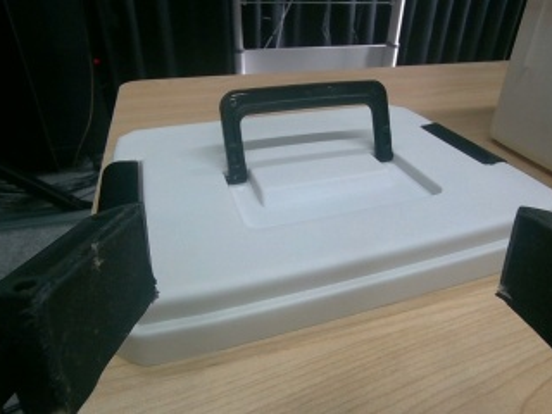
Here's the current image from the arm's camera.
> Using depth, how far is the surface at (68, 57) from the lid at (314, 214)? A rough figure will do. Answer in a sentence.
The distance is about 1318 mm.
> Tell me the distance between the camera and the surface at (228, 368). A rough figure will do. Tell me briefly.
Somewhere near 145 mm.
